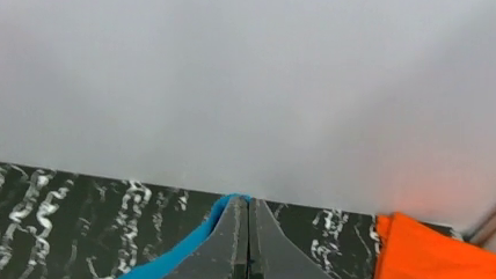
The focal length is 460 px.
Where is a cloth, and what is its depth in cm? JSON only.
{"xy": [416, 258], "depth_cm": 76.8}
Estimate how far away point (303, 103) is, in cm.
64.7
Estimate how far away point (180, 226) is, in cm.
76.1
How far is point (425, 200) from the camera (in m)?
0.809
